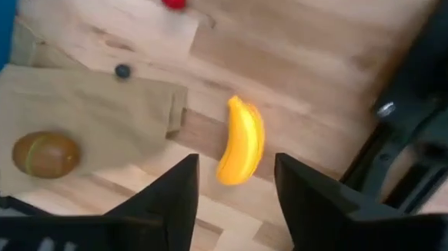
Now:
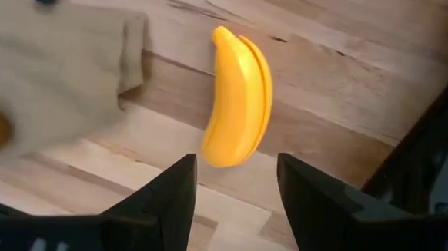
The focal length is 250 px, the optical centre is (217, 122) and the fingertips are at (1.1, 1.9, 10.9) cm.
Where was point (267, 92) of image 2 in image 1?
[261, 135]
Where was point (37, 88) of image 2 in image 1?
[107, 128]
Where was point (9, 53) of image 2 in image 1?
[91, 105]
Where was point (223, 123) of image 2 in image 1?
[234, 155]
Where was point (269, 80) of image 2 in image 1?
[262, 131]
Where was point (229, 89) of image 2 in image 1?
[237, 133]
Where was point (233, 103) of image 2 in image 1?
[241, 143]
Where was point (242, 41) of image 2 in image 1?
[247, 104]
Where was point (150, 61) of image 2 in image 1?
[187, 115]
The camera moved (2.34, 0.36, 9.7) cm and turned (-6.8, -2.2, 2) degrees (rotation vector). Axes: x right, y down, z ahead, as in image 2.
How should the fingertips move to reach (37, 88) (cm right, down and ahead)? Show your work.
Same point in image 1: (107, 128)
Lens distortion: small
Without the rotation = (107, 128) rotated by (6.8, 2.2, -2) degrees = (118, 102)
Disparity in x = 118 - 37 = 81 px
Pixels from centre = 118 - 217 = -99 px
Depth = (focal length × move right - pixels from centre × move ahead) / disparity = (250 × 2.34 - (-99) × 9.7) / 81 = (585 - (-960.3)) / 81 = 1545.3 / 81 = 19.1 cm
Right of the camera = (x - centre x) × depth / focal length = (37 - 217) × 19.1 / 250 = -13.8 cm
Down from the camera = (y - centre y) × depth / focal length = (88 - 122) × 19.1 / 250 = -2.6 cm
Offset = (right, down, depth) - fingertips = (-13.8, -2.6, 19.1) - (1.1, 1.9, 10.9) = (-14.9, -4.5, 8.2) cm
Is that point where the fingertips would close? no
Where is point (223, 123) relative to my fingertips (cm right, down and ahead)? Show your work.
Same point in image 1: (234, 155)
Lens distortion: small
Without the rotation = (234, 155) rotated by (6.8, 2.2, -2) degrees = (244, 124)
Disparity in x = 244 - 223 = 21 px
Pixels from centre = 244 - 217 = 27 px
Depth = (focal length × move right - pixels from centre × move ahead) / disparity = (250 × 2.34 - 27 × 9.7) / 21 = (585 - 261.9) / 21 = 323.1 / 21 = 15.4 cm
Right of the camera = (x - centre x) × depth / focal length = (223 - 217) × 15.4 / 250 = 0.4 cm
Down from the camera = (y - centre y) × depth / focal length = (123 - 122) × 15.4 / 250 = 0.1 cm
Offset = (right, down, depth) - fingertips = (0.4, 0.1, 15.4) - (1.1, 1.9, 10.9) = (-0.7, -1.8, 4.5) cm
Is that point where the fingertips would close? no
